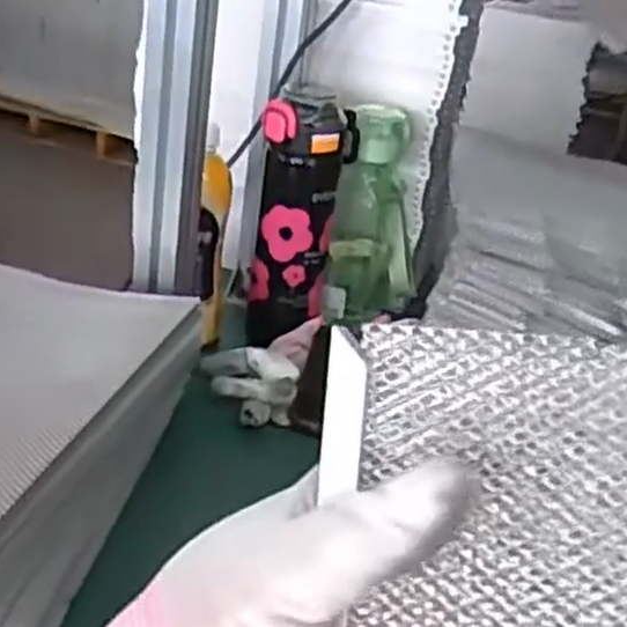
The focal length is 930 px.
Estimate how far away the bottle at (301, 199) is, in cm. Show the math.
Edge pixels: (314, 85), (293, 329)
Physical size ≈ 23.7 cm
Size in the image = sqrt((314 - 293)^2 + (329 - 85)^2) = 245 px
Distance from the camera = focal length * physical size / size in the image = 930 * 23.7 / 245 = 90.0 cm
